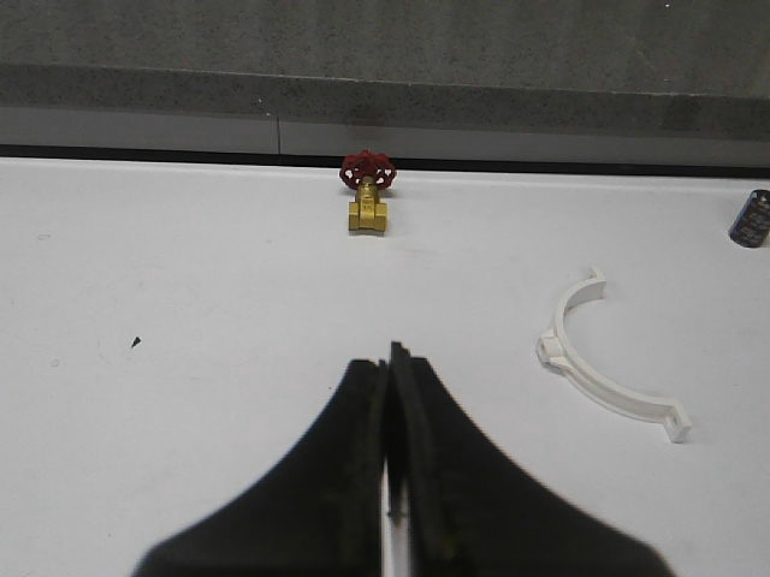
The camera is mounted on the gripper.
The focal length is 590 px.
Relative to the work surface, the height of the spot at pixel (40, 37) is twelve centimetres.
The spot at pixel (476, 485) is twenty-seven centimetres above the work surface.
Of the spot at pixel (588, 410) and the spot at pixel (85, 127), the spot at pixel (85, 127) is higher.
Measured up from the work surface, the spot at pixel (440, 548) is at twenty-seven centimetres.
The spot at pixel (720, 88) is ten centimetres above the work surface.
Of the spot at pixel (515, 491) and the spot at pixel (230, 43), the spot at pixel (515, 491) is higher.
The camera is thirty-three centimetres above the work surface.
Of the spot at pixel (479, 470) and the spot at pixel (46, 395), the spot at pixel (46, 395) is lower.
